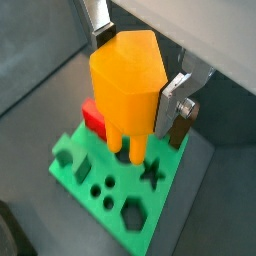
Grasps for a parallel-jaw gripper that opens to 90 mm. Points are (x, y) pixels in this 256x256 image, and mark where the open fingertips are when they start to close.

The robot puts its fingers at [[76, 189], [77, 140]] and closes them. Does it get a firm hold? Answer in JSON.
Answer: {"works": true}

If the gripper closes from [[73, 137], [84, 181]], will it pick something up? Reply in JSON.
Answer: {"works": true}

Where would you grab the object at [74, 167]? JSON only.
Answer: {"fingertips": [[52, 164], [94, 156]]}

